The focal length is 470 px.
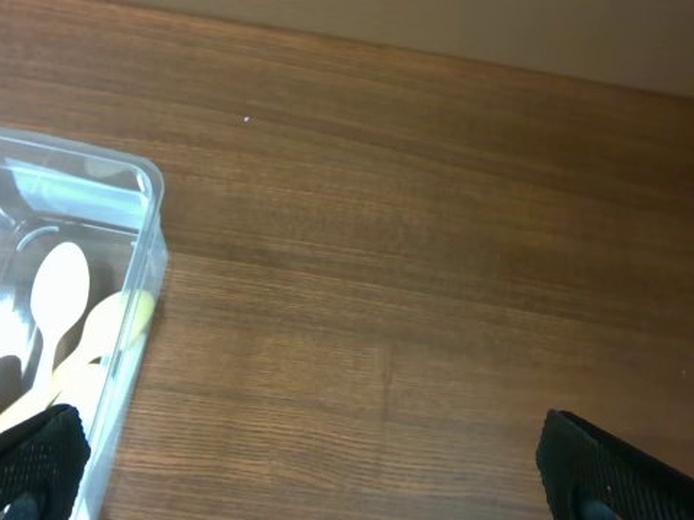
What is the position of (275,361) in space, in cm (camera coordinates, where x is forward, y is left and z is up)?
(33.4, 5.2, -7.3)

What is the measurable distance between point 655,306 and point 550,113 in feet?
0.658

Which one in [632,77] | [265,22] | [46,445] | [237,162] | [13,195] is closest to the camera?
[46,445]

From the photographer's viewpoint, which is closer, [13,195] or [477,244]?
[13,195]

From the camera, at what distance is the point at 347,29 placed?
442mm

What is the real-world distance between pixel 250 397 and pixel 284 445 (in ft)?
0.128

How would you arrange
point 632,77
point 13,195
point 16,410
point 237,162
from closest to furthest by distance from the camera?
point 16,410 < point 13,195 < point 237,162 < point 632,77

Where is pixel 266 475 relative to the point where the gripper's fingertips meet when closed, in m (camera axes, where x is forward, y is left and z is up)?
(0.212, 0.046, -0.109)

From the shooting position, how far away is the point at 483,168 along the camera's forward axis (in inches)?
16.92

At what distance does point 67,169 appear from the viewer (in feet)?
0.879

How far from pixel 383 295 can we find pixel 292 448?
131mm

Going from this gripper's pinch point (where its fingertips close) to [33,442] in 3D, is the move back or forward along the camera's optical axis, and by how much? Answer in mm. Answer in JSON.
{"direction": "back", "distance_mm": 20}

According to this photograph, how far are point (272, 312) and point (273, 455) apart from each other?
0.324 ft

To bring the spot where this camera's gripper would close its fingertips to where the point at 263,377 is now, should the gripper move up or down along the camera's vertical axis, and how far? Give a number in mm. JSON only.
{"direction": "down", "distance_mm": 49}

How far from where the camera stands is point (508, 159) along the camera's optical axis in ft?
1.441

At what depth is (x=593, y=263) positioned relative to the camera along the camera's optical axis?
41.8cm

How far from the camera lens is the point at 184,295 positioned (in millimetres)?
336

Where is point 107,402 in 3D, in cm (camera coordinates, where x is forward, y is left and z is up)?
(28.7, 15.3, -9.1)

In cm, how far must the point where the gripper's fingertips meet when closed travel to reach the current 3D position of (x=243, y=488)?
24.4

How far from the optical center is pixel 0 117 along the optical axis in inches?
13.89

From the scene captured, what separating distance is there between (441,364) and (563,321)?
0.370 ft

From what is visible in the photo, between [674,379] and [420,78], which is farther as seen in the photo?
[420,78]

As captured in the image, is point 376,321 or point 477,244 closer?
point 376,321

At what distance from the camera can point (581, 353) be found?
386 millimetres

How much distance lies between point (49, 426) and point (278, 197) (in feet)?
1.018

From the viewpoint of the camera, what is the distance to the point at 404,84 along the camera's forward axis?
17.54 inches

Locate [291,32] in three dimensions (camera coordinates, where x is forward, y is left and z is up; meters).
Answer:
(0.440, 0.053, 0.216)
